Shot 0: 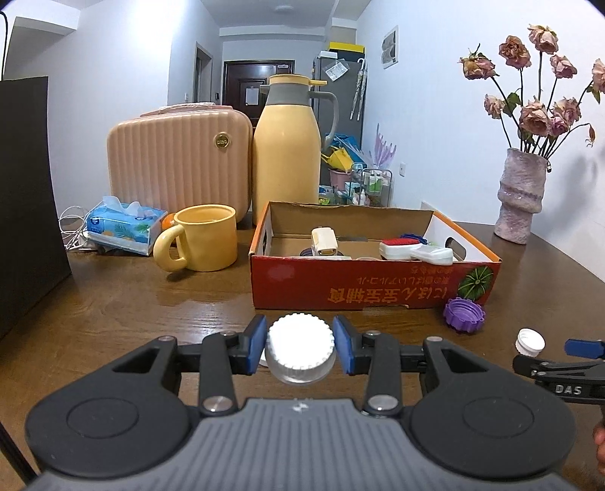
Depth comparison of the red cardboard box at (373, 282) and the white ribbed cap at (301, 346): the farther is the red cardboard box.
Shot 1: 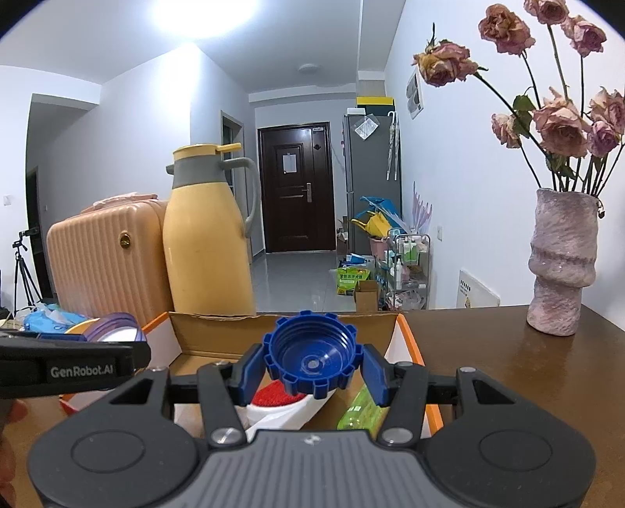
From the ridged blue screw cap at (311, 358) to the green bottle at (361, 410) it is 13.3 centimeters.
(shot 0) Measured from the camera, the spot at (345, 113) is 278.8 centimeters away.
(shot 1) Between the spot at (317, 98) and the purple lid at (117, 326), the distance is 477.2 centimeters.
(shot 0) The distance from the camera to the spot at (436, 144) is 138.9 centimeters.
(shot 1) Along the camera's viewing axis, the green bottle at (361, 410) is 24.6 centimeters out.
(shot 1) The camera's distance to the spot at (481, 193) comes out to 105.8 centimeters.
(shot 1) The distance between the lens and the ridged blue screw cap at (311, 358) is 14.8 centimeters.
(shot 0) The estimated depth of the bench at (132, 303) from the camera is 31.4 centimeters.
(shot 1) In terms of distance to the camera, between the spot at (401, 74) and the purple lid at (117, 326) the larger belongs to the spot at (401, 74).
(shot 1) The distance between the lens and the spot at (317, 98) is 394.5 centimeters.
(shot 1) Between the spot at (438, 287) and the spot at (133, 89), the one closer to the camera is the spot at (438, 287).
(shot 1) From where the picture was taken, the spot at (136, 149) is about 237.3 centimeters away.
